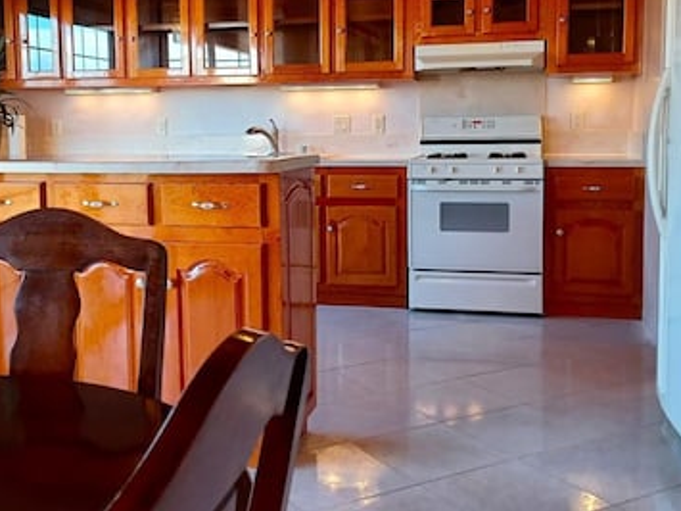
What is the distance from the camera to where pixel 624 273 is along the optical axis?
434 centimetres

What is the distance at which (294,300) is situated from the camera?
264 cm

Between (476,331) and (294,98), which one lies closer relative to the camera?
(476,331)

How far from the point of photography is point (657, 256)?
3.89 metres

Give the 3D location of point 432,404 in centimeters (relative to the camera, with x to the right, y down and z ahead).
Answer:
(35, 57, 312)

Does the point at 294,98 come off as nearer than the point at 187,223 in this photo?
No

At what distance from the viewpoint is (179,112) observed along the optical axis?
17.2 ft

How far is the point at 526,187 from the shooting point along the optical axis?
432 centimetres

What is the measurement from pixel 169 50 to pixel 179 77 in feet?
0.64

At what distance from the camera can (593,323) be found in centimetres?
432

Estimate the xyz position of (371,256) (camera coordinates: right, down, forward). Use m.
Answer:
(0.18, 0.00, 4.67)

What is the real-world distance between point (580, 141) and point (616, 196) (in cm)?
61

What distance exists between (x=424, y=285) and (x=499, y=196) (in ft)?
2.18

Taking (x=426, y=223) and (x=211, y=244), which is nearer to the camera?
(x=211, y=244)

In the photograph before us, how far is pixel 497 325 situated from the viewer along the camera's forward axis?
4.30m

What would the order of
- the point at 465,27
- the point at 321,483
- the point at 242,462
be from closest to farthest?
the point at 242,462 → the point at 321,483 → the point at 465,27

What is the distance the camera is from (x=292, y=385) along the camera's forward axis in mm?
688

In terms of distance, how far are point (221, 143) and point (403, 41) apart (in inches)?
56.9

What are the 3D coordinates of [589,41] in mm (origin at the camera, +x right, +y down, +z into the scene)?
(1415, -1219, 4377)

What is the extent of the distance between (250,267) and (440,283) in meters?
2.25

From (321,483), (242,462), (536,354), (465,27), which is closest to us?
(242,462)

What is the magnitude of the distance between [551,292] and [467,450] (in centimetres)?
196

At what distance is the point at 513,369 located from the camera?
11.6 feet
